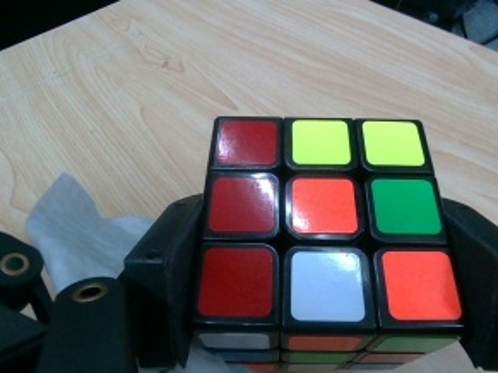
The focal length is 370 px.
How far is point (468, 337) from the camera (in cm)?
6.9
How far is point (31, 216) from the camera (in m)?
0.217
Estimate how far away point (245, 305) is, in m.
0.066
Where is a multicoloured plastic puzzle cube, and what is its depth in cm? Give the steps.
Position in the image: (327, 291)
Endpoints: (201, 244), (447, 244)
Size in pixels = 447 - 201 = 246 px
Actual size ≈ 4.8 cm
Depth = focal length · actual size / size in pixels = 370 · 4.8 / 246 = 7.2 cm
